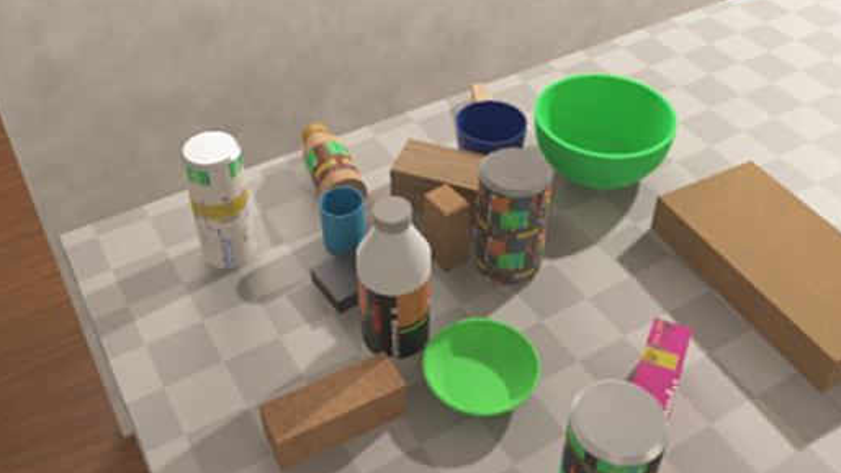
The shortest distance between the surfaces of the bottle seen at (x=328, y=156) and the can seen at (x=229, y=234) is 75 mm.
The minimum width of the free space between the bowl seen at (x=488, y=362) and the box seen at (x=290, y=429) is 21 mm.
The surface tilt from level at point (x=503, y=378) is 0 deg.
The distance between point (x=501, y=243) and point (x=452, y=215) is 52 mm.
